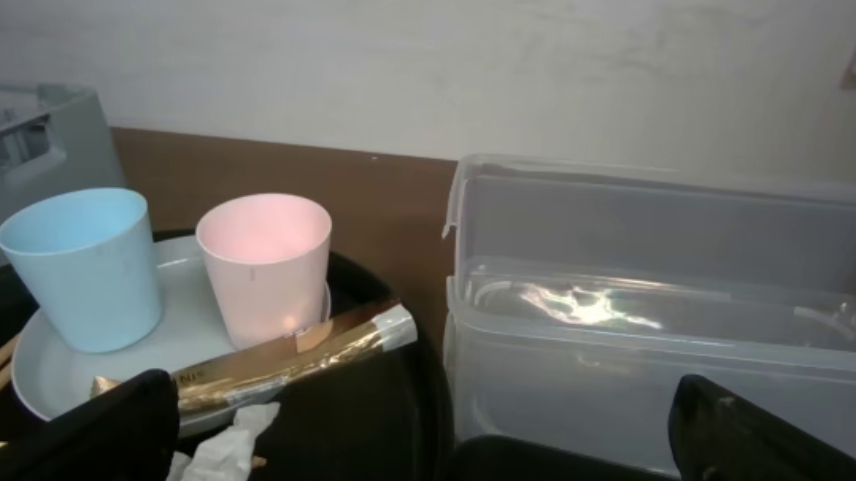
Which image half, right or left, should the arm drop a lid in so it shares a side with the pink cup?
=> Left
If a marble started at the pink cup and rolled straight toward the left edge of the photo, would it cross the photo's centre line?
=> No
